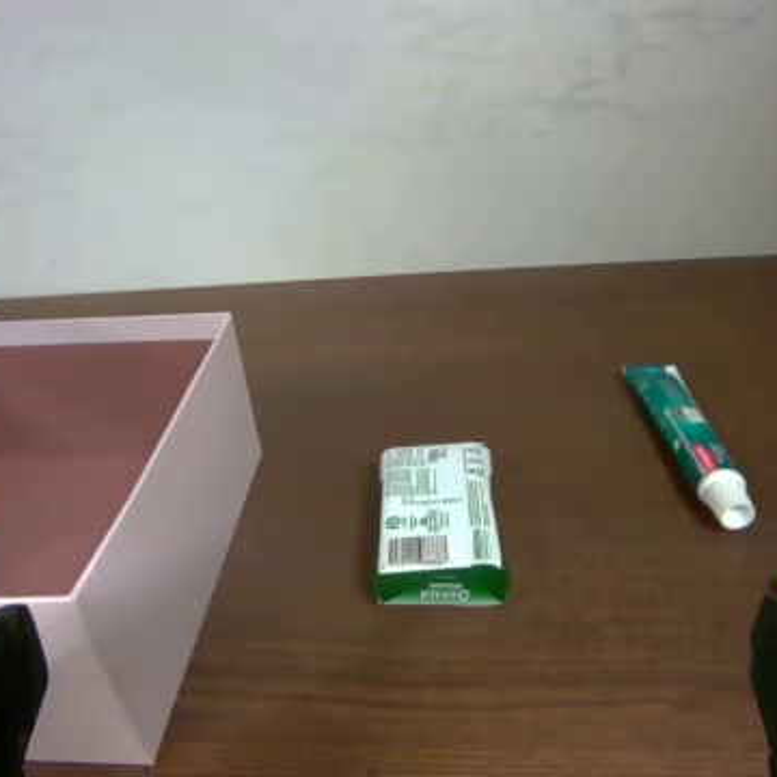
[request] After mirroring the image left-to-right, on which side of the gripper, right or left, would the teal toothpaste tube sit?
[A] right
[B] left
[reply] B
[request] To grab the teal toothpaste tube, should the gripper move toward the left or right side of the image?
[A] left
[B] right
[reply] B
